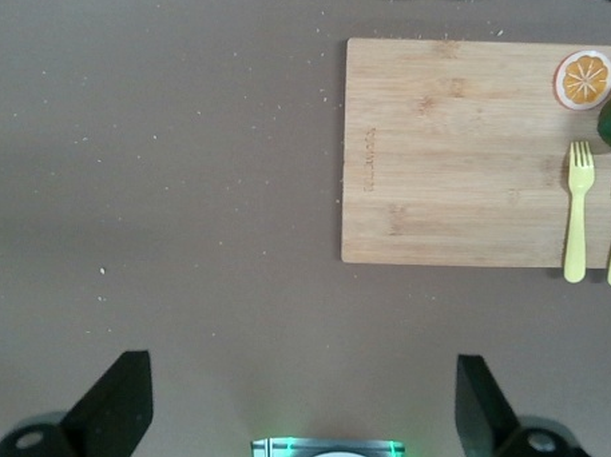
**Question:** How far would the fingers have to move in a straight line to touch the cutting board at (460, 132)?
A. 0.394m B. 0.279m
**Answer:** A. 0.394m

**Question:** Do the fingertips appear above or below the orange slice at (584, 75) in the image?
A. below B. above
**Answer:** A. below

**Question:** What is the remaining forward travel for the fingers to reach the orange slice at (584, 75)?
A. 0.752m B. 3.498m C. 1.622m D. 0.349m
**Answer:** D. 0.349m

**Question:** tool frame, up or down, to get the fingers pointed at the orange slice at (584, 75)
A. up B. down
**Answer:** A. up

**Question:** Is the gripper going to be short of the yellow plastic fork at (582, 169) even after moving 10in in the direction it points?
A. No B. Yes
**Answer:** B. Yes

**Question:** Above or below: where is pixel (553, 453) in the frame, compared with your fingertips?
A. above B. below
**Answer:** B. below

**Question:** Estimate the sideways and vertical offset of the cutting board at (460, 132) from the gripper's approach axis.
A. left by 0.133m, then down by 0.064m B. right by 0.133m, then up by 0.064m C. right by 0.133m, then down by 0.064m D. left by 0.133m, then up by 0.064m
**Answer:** B. right by 0.133m, then up by 0.064m

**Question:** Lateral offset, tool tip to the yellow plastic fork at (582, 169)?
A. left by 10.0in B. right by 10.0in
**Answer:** B. right by 10.0in

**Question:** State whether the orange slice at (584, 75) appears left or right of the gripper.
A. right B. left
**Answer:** A. right

